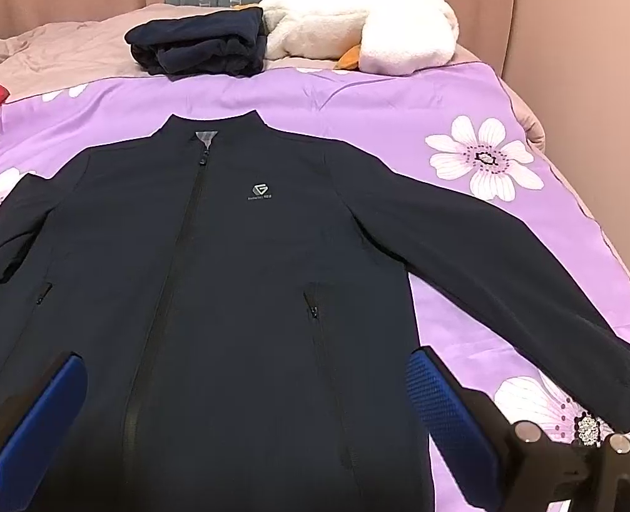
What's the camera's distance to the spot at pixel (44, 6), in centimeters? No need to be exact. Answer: Around 104 centimeters
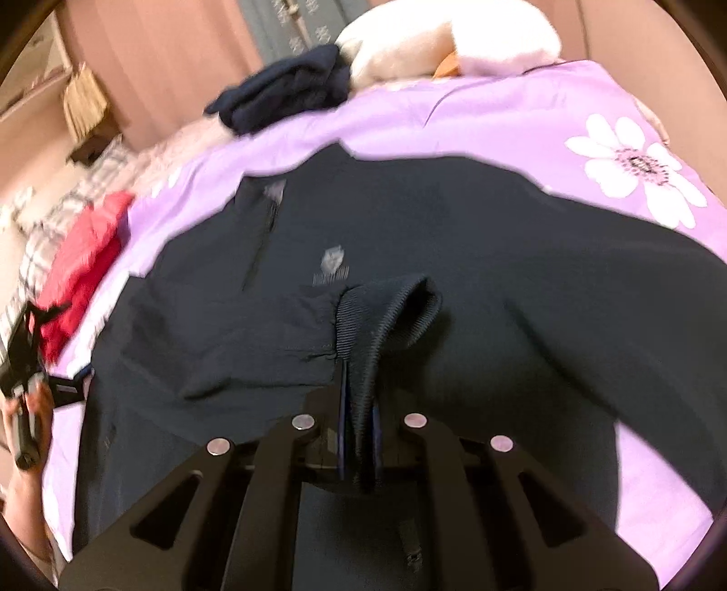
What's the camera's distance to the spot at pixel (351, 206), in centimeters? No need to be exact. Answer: Around 27 centimeters
